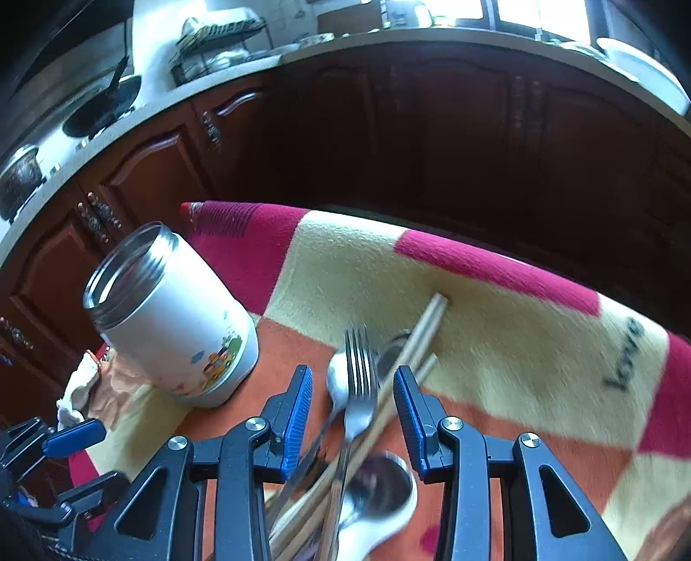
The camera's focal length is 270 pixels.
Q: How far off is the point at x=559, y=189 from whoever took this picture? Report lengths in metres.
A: 0.526
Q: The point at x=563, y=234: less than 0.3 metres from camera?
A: no
